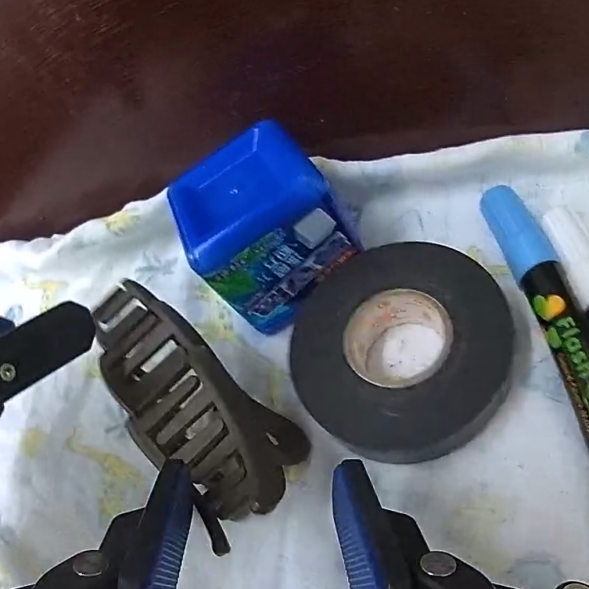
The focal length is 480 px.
1. which way does the blue carton at (263,225) move in the image to get to the black tape roll, up or down?
down
2. In image coordinates, is the blue carton at (263,225) located right or left of the black tape roll?
left
3. Does the blue carton at (263,225) stay within the width that fits between gripper fingers opened to 2.5 cm? Write 1 for yes and 0 for no.
0
